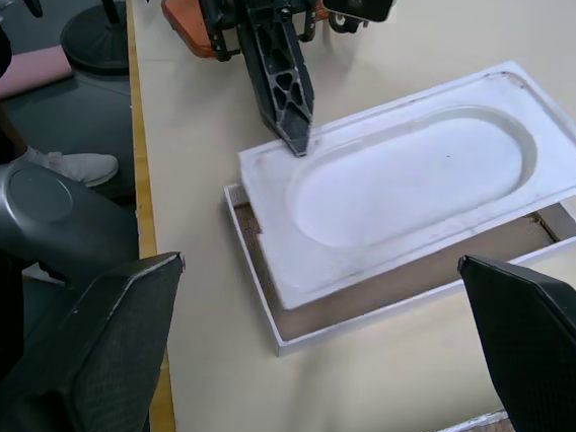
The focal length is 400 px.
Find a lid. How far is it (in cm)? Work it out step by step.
Pixel: (419, 172)
Opposite edges: (263, 231), (569, 120)
Size in the image = sqrt((569 - 263)^2 + (231 - 120)^2) = 326 px
True size ≈ 16.6 cm
Distance from the camera = focal length * true size / size in the image = 400 * 16.6 / 326 = 20.4 cm
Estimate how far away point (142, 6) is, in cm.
35.5
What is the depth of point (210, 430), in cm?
18.0
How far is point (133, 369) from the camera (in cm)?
7.0
